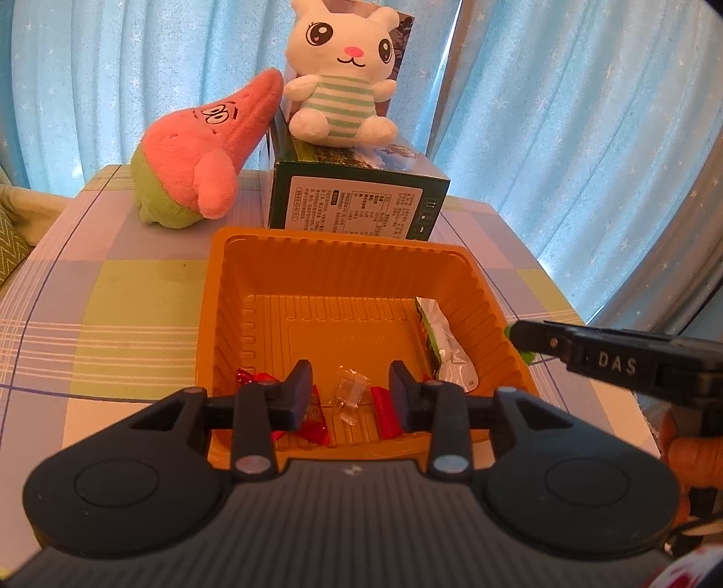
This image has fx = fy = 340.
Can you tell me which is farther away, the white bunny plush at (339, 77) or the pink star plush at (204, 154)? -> The pink star plush.
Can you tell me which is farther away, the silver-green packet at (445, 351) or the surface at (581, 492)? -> The silver-green packet at (445, 351).
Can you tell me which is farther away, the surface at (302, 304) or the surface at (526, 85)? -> The surface at (526, 85).
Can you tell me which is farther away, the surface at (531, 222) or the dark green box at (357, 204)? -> The surface at (531, 222).
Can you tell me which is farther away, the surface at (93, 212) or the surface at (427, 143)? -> The surface at (427, 143).
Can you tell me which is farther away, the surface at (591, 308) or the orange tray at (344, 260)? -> The surface at (591, 308).
